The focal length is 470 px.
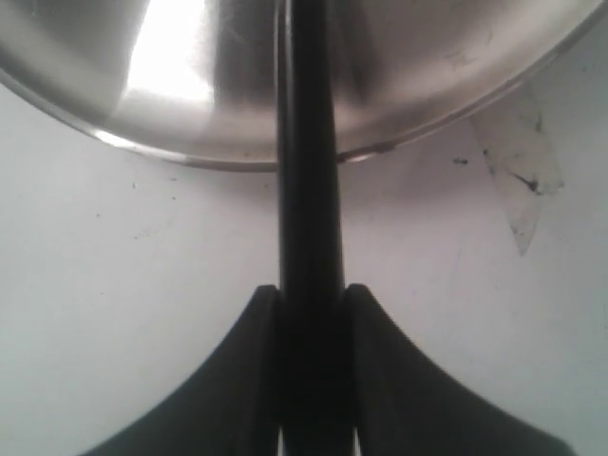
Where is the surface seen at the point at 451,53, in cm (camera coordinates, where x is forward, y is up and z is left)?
(14.5, 4.7, -4.6)

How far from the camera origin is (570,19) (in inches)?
5.52

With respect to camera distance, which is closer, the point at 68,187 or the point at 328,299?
the point at 328,299

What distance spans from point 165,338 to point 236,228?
0.160ft

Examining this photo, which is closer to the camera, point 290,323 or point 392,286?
point 290,323

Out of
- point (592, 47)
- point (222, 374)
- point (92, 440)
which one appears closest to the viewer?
point (222, 374)

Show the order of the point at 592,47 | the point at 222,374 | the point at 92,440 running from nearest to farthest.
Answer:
the point at 222,374 → the point at 592,47 → the point at 92,440

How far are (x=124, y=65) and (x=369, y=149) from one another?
0.08m

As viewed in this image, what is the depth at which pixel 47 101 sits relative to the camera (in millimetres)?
154

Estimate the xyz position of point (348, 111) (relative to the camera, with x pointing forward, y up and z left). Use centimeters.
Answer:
(15.1, 3.1, -1.5)

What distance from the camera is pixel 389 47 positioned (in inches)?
5.74

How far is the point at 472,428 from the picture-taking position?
0.209 feet

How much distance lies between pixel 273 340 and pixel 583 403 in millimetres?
121

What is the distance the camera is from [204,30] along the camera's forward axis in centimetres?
14.5

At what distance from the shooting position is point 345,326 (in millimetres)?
103

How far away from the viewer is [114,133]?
15.3cm

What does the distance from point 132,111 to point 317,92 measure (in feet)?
0.23

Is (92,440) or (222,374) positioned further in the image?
(92,440)

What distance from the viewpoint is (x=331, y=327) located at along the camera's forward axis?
10.2 centimetres

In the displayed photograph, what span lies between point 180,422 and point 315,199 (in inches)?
2.13

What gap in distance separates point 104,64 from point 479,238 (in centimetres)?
13.3

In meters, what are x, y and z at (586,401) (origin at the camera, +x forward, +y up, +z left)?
(0.159, -0.066, -0.096)

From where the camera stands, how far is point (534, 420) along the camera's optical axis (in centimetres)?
16.2
